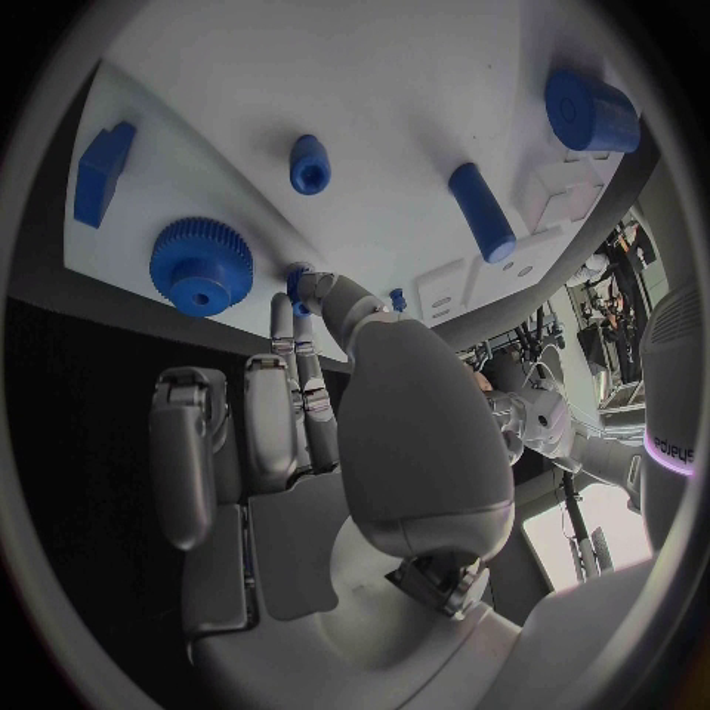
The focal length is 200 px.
Find the depth of the blue gear at pixel (201, 265). I need it in cm. Digits only.
8.0

camera to the point at (256, 209) distance pls
I need it in cm. Digits only.
8.2

camera to the point at (289, 272) distance pls
I need it in cm. Digits only.
13.1

